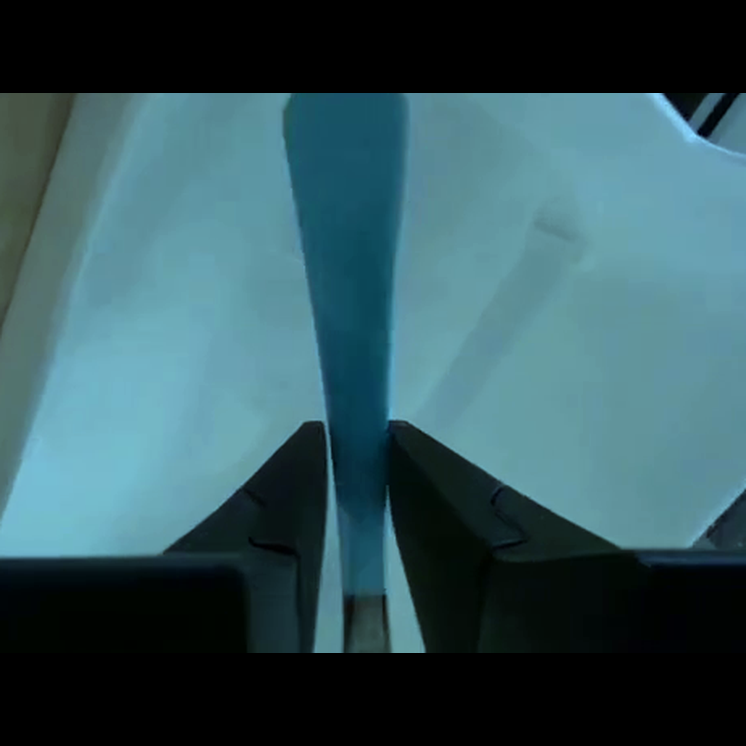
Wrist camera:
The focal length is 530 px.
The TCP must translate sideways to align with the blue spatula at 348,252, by 0.6 centimetres to the left.
